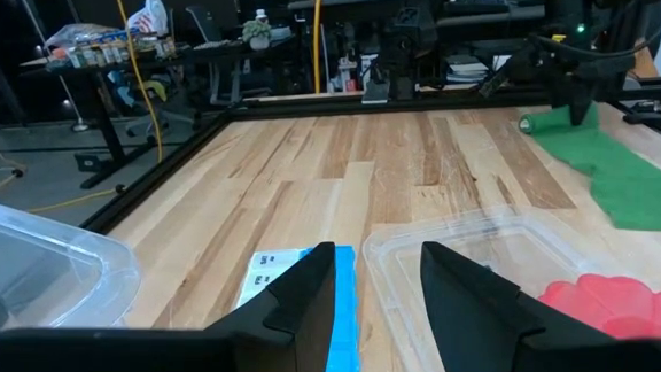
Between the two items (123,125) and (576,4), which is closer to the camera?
(576,4)

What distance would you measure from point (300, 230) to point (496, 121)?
1.380 feet

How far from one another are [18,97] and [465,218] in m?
5.179

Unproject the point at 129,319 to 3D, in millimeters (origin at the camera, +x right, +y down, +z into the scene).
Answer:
(-178, 118, 325)

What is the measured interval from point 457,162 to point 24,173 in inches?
156.15

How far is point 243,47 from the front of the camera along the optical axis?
217.6 cm

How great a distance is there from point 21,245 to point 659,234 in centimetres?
48.8

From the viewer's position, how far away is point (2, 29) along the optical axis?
3591mm

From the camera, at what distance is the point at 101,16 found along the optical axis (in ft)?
10.461

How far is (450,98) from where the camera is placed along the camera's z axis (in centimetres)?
73.0

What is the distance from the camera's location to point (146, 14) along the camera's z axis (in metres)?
2.871

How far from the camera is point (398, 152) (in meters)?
0.568

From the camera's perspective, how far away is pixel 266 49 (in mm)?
2193

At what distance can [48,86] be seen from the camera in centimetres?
410.0

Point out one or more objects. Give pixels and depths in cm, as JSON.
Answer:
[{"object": "pill box", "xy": [344, 318], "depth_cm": 26.2}]

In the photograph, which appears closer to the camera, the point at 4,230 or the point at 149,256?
the point at 4,230

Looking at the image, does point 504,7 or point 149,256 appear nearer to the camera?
point 149,256

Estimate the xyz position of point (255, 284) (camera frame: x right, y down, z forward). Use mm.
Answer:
(-61, 80, 301)
